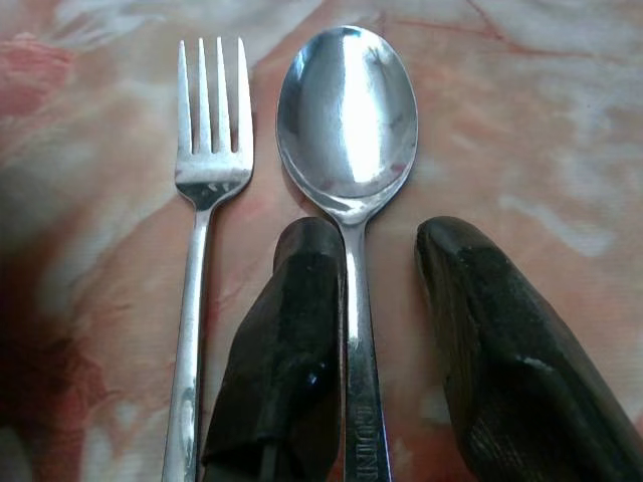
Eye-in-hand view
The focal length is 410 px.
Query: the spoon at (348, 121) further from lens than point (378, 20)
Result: No
